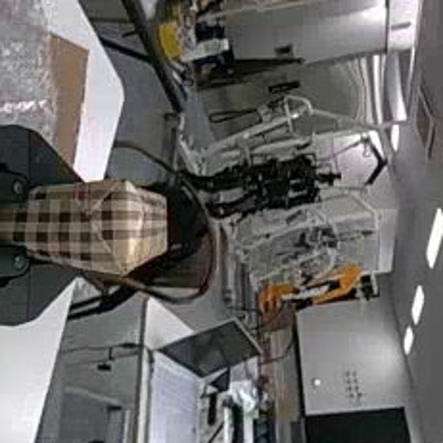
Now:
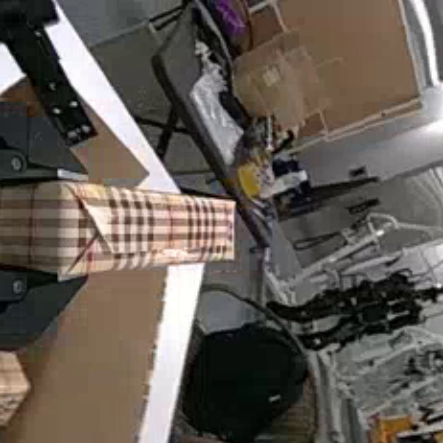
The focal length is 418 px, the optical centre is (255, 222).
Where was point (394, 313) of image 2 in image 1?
[294, 192]
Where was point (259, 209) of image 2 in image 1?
[178, 73]
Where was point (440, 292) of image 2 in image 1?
[336, 177]
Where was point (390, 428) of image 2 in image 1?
[276, 291]
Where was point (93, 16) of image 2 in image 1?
out of view
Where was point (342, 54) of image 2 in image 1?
out of view
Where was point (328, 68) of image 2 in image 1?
out of view
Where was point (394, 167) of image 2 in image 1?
[320, 52]
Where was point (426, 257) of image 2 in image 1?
[333, 146]
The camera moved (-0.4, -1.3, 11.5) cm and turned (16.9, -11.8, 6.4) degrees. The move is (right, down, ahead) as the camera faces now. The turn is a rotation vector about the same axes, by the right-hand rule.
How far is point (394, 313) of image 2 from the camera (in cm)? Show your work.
Match in image 1: (294, 192)
Lens distortion: small
Corrected for the turn = (294, 192) rotated by (-16.9, 11.8, -6.4) degrees = (389, 309)
Parallax in x = 389 - 394 = -5 px, too small to triangulate
Estimated depth ~ 303.2 cm
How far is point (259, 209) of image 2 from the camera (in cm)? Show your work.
Match in image 1: (178, 73)
Lens distortion: small
Corrected for the turn = (178, 73) rotated by (-16.9, 11.8, -6.4) degrees = (259, 208)
Parallax in y = 208 - 209 = -1 px, too small to triangulate
Estimated depth ~ 154.2 cm
